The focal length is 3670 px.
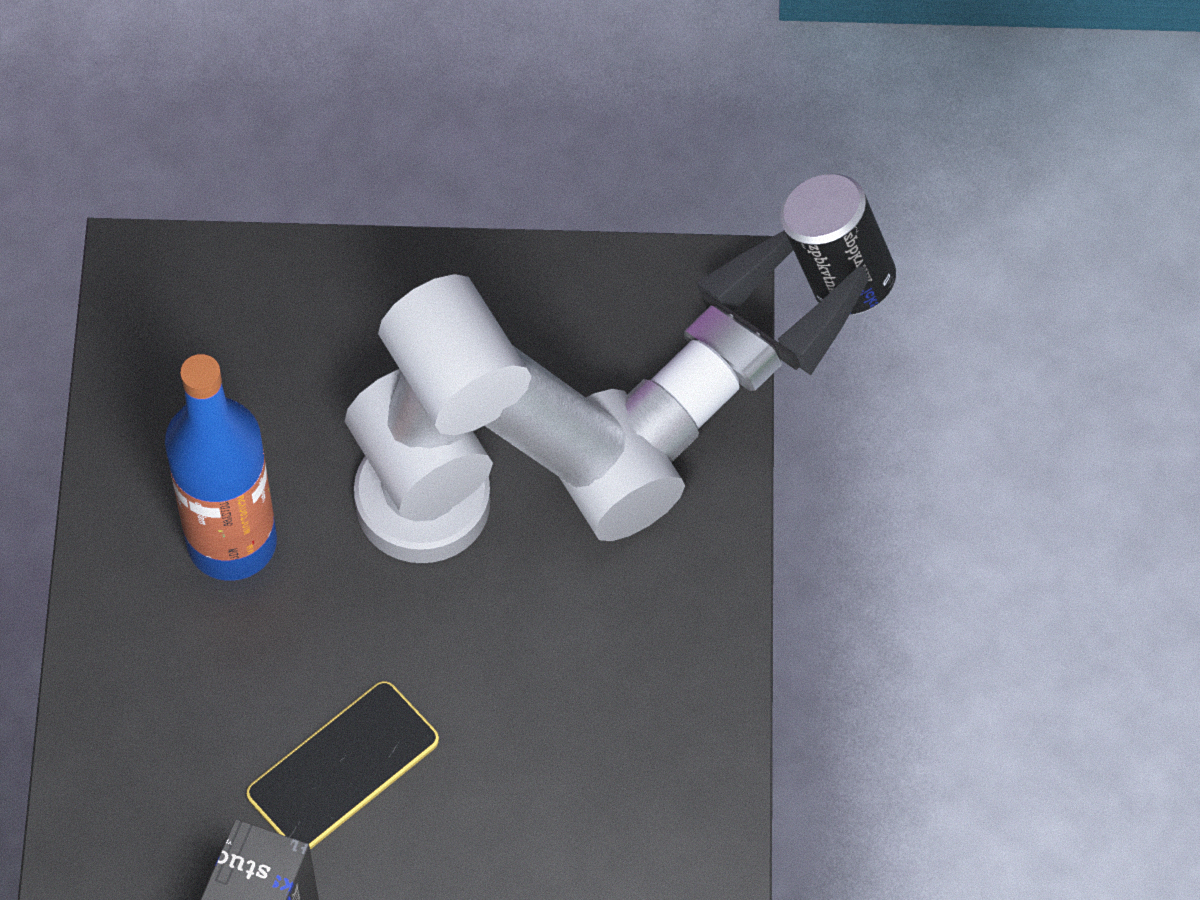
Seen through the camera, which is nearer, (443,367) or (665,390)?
(443,367)

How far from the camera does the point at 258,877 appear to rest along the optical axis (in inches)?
109.93

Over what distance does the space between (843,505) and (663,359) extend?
75.9cm

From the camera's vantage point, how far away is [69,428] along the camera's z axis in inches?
123.15

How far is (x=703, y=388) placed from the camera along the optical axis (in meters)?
3.052

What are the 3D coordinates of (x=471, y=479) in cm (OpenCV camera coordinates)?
(-10.5, 2.4, 299.1)

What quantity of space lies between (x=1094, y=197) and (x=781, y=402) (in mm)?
435

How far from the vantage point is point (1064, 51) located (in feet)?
13.584

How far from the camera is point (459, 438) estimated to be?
2.953 metres

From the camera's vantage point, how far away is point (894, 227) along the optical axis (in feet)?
13.239

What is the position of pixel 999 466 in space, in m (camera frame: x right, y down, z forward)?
(0.425, 0.018, 3.904)

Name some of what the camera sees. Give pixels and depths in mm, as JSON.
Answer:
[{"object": "bottle", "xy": [220, 477], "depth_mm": 2897}]

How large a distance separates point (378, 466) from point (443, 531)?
0.346 ft

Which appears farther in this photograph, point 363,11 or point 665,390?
point 363,11

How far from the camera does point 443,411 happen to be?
286.0 centimetres

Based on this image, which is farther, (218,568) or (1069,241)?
(1069,241)

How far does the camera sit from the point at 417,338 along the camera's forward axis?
112.90 inches

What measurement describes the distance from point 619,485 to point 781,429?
3.065 ft
